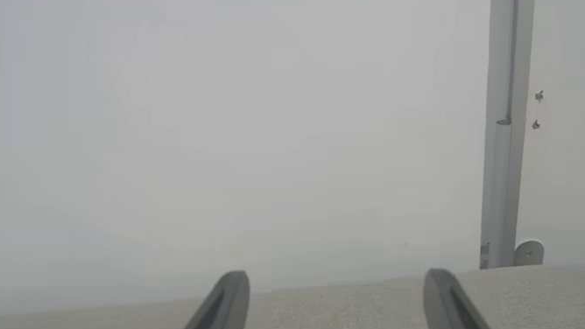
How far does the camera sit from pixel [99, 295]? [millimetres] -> About 649 millimetres from the camera.
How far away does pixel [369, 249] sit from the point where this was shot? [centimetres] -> Approximately 59.5 centimetres.
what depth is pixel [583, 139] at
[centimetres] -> Roughly 57.6 centimetres.
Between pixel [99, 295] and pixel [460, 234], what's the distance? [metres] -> Somewhere around 0.529 metres.
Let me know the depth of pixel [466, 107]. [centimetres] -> The camera is 52.2 centimetres from pixel [466, 107].
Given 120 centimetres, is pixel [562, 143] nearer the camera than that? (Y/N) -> Y
